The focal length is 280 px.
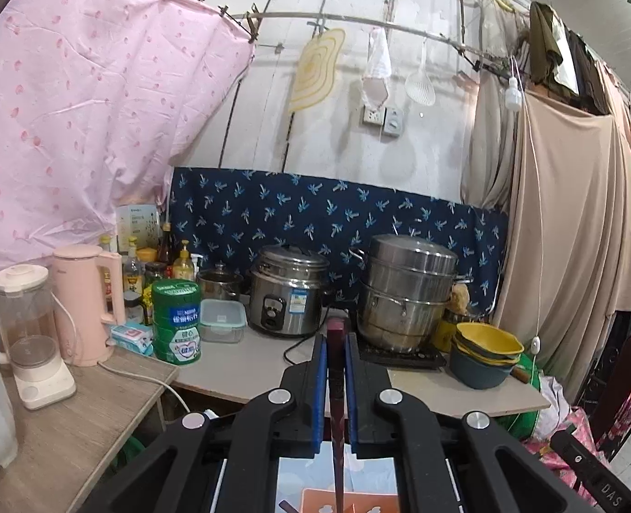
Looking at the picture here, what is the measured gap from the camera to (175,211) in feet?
3.553

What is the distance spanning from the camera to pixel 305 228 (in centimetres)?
107.4

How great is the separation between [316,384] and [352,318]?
1010 millimetres

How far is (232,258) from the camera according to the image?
113.6 cm

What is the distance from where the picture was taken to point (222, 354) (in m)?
0.694

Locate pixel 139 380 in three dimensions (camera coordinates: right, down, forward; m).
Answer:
(-0.369, 0.249, 0.459)

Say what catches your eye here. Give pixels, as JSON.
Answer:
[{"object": "dark red chopstick", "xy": [337, 382]}]

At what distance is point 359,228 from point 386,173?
0.964 feet

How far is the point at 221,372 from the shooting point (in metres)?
0.615

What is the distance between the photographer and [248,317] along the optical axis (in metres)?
0.945

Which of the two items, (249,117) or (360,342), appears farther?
(249,117)

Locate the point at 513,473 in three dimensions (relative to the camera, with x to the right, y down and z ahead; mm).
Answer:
(45, 51, 38)

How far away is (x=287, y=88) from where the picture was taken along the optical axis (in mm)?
1090

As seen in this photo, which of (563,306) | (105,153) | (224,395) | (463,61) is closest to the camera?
(224,395)

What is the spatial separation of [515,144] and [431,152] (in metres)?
0.399

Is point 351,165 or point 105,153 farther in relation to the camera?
point 351,165

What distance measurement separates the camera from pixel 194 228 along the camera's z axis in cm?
111.8

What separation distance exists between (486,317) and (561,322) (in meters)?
0.439
